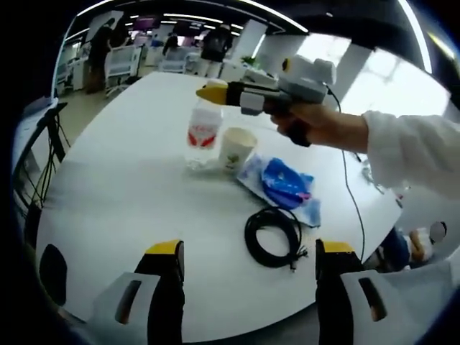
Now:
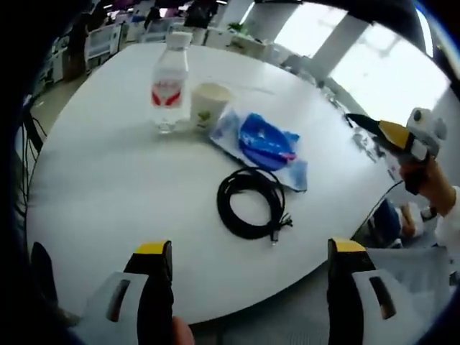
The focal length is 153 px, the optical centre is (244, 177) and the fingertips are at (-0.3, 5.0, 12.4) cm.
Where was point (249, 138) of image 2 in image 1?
[270, 180]
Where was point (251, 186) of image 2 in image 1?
[274, 223]
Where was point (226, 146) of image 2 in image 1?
[251, 187]
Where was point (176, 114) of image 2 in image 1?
[208, 155]
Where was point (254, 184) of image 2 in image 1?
[276, 221]
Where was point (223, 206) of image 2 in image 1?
[250, 239]
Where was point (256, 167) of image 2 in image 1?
[278, 206]
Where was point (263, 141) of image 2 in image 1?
[283, 183]
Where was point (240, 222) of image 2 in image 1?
[264, 253]
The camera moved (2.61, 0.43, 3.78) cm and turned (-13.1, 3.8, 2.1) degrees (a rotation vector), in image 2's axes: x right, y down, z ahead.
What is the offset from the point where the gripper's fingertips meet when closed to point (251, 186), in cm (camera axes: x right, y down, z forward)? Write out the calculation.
In image 1: (274, 223)
Lens distortion: small
Without the rotation = (274, 223) rotated by (13.1, -3.8, -2.1) degrees = (264, 186)
Shift in x = 264 - 251 = 13 px
Pixels from centre = 264 - 244 = 20 px
Depth = (focal length · move right - pixels from centre · move ahead) / shift = (153 · 2.61 - 20 · 3.78) / 13 = (399.33 - 75.6) / 13 = 323.73 / 13 = 24.9 cm
Right of the camera = (x - centre x) · depth / focal length = (251 - 244) · 24.9 / 153 = 1.1 cm
Down from the camera = (y - centre y) · depth / focal length = (186 - 177) · 24.9 / 153 = 1.5 cm
From the fingertips = (right, down, depth) - fingertips = (1.1, 1.5, 24.9) - (-0.3, 5.0, 12.4) = (1.4, -3.5, 12.5) cm
Between the fingers? no
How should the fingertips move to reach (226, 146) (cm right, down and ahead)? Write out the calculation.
In image 1: (251, 187)
Lens distortion: small
Without the rotation = (251, 187) rotated by (13.1, -3.8, -2.1) degrees = (241, 152)
Shift in x = 241 - 226 = 15 px
Pixels from centre = 241 - 244 = -3 px
Depth = (focal length · move right - pixels from centre · move ahead) / shift = (153 · 2.61 - (-3) · 3.78) / 15 = (399.33 - (-11.34)) / 15 = 410.67 / 15 = 27.4 cm
Right of the camera ≈ -3.4 cm
Down from the camera ≈ -5.5 cm
From the fingertips = (right, down, depth) - fingertips = (-3.4, -5.5, 27.4) - (-0.3, 5.0, 12.4) = (-3.1, -10.5, 15.0) cm
Between the fingers? no
